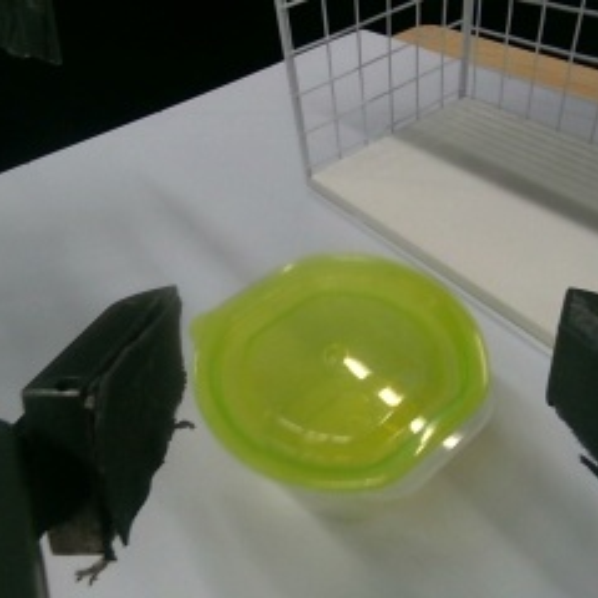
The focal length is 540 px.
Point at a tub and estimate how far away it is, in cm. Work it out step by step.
Position in the image: (342, 367)
Edge pixels: (225, 445), (465, 312)
Span in the image = sqrt((465 - 225)**2 + (445 - 312)**2) = 274 px
True span ~ 9.9 cm
Distance = focal length * true span / span in the image = 540 * 9.9 / 274 = 19.5 cm
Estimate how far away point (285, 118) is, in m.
0.470
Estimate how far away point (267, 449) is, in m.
0.179
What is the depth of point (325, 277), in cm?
22.9
